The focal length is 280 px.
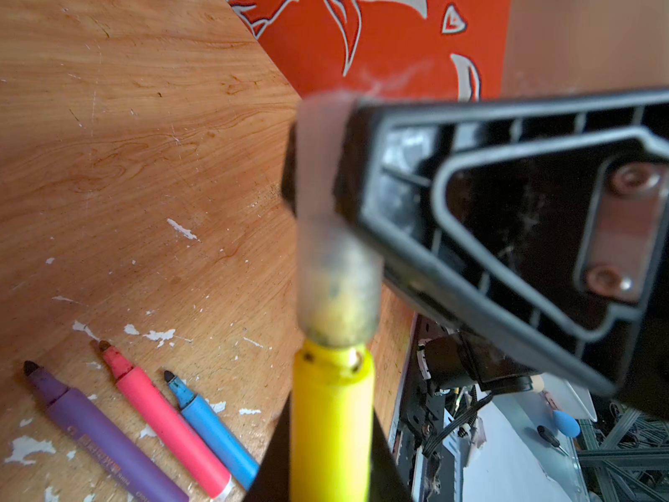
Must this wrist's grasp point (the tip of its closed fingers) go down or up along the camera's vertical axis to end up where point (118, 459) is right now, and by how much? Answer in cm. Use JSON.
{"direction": "down", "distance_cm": 6.1}

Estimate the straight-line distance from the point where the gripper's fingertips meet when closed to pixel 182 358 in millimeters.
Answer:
160

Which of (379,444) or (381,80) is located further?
(381,80)

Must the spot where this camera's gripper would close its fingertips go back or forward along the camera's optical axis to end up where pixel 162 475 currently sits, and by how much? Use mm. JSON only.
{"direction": "forward", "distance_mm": 71}

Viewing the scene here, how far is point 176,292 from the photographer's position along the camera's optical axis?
0.225m

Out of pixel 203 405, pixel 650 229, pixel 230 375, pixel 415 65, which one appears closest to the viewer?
pixel 650 229

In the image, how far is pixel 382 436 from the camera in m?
0.082

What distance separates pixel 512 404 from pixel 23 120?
2.550 ft

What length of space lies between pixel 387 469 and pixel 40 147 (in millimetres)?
296

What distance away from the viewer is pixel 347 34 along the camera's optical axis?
0.527 metres

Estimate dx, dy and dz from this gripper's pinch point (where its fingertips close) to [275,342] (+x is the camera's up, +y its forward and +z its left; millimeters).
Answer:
(-34, 174, 51)

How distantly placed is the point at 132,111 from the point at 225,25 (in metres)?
0.295

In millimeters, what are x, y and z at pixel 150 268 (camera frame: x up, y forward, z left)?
(-13, 219, 148)

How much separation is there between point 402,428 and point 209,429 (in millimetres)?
234

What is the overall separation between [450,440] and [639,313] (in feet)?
1.324

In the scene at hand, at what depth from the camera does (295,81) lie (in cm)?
60.1

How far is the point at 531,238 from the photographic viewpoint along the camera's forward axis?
0.235 ft

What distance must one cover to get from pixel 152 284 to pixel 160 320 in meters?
0.028

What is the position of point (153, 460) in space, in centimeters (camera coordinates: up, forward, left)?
(-12.2, 17.4, 11.4)

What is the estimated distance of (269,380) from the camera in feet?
0.817

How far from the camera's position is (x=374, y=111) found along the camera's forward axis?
0.036 meters

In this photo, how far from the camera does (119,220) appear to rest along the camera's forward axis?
0.714 ft

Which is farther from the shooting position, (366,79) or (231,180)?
(366,79)

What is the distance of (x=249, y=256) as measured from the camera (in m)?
0.291

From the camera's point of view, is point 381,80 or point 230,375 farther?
point 381,80

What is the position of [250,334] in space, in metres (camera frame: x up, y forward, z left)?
(-0.071, 0.255, 0.077)

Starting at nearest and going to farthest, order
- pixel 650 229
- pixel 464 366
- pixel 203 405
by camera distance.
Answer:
1. pixel 650 229
2. pixel 203 405
3. pixel 464 366
